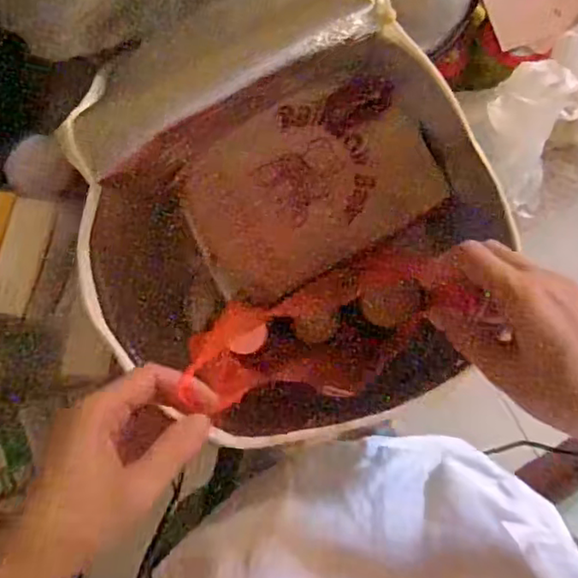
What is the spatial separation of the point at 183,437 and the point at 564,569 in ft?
0.930

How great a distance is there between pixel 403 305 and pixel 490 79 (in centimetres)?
23.6

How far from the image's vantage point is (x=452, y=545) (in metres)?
0.403

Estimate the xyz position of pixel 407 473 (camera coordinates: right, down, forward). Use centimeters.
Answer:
(9.3, 13.8, 49.4)

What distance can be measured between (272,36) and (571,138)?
1.141 ft

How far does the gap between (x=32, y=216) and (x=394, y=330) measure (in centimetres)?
33.9

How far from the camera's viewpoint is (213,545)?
1.378 ft

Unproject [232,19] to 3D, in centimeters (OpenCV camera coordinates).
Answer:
(-4.9, -23.8, 49.4)

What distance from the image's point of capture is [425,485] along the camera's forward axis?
47.7 cm

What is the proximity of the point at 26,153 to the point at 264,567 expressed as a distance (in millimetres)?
394

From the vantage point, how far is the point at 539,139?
1.818 feet

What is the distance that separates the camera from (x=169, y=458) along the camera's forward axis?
0.348 metres

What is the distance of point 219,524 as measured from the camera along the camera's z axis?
1.459ft

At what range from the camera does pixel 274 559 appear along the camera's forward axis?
0.395 meters

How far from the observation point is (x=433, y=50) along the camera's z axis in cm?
54.6

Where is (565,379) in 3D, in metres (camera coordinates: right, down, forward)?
(0.147, 0.045, 0.324)

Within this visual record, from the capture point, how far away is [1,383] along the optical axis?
538mm
